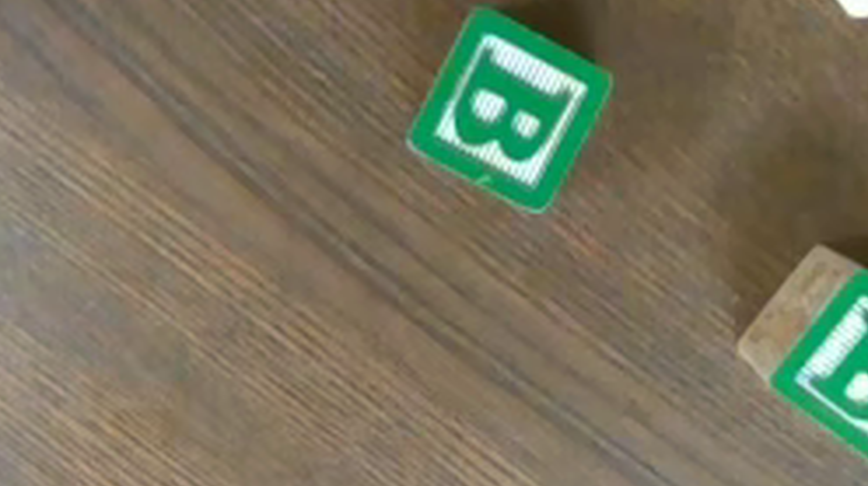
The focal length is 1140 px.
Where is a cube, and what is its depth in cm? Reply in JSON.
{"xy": [505, 120], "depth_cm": 21.7}
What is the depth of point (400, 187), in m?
0.250
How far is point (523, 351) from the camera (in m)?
0.256
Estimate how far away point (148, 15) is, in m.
0.243
